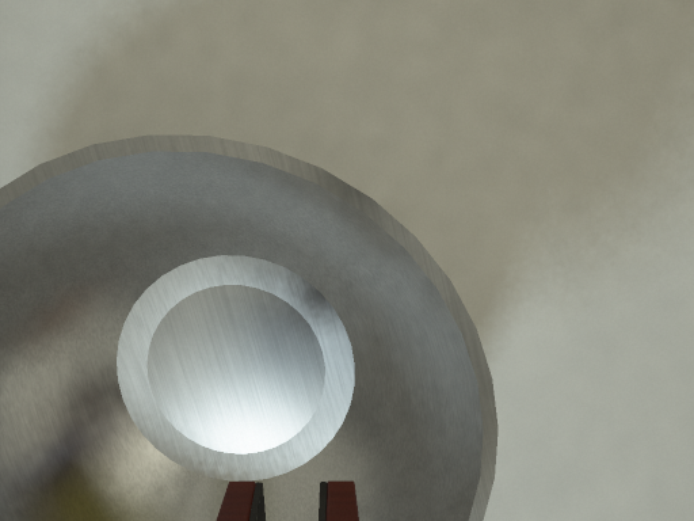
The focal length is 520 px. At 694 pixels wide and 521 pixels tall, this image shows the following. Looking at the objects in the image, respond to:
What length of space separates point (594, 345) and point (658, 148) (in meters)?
0.055

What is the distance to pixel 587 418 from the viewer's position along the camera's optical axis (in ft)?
0.495

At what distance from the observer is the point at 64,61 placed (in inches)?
5.36

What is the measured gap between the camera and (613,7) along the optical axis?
0.429 ft

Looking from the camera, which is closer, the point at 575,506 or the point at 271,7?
the point at 271,7

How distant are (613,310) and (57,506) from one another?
0.510 ft

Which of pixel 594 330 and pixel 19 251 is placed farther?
pixel 594 330

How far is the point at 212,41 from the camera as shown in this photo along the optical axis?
13.4 centimetres

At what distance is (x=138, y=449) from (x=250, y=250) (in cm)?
6.6

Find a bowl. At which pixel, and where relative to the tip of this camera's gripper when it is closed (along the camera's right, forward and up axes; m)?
(228,343), offset (-0.021, 0.036, 0.027)

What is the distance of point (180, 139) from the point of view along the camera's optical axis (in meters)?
0.097

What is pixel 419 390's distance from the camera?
0.422ft

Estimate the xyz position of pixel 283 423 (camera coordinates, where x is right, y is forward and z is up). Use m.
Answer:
(-0.018, 0.149, -0.046)

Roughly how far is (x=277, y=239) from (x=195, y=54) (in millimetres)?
52

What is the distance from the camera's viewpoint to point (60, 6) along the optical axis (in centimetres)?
13.4

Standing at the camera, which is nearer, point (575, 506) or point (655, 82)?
point (655, 82)

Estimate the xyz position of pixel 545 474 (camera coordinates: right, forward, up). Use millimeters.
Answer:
(58, 154, -63)

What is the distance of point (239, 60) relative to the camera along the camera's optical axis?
0.135 m
